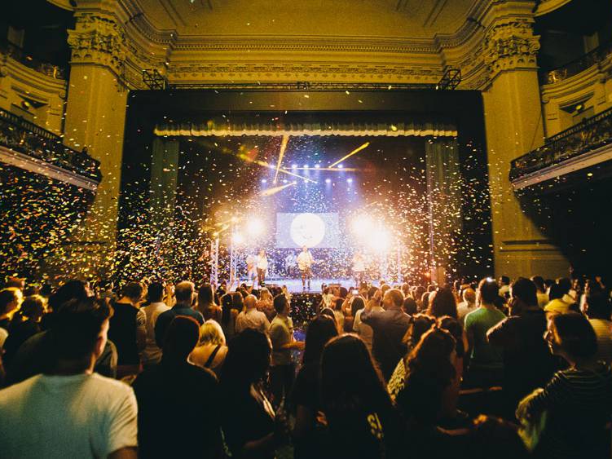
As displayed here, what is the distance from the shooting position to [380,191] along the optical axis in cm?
1611

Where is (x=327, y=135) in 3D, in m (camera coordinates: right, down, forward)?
(0.82, -3.67, 13.52)

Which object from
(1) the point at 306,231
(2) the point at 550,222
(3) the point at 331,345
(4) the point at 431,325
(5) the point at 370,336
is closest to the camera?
(3) the point at 331,345

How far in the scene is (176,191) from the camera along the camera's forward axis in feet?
43.0

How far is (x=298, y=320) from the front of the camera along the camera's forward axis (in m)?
10.6

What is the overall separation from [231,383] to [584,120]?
11763 mm

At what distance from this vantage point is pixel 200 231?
14.0m

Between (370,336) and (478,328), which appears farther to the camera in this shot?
(370,336)

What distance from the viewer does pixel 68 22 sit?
13.4 meters

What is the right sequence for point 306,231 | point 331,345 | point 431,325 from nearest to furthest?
point 331,345
point 431,325
point 306,231

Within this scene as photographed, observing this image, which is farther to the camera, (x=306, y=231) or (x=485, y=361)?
(x=306, y=231)

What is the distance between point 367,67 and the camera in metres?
15.3

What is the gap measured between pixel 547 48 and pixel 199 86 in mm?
14425

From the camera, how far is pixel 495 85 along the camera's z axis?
42.8 feet

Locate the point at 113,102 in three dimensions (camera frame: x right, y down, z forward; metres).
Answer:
(-7.19, -4.74, 12.75)

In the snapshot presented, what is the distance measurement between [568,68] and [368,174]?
335 inches

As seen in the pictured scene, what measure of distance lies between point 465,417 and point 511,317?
1.25 metres

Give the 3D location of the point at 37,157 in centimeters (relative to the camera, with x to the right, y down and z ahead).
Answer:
(-730, -195, 927)

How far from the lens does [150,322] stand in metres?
3.75

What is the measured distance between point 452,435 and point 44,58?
18.0 m

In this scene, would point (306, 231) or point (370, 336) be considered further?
point (306, 231)

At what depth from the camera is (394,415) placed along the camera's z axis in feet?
5.46

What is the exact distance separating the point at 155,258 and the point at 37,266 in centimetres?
354
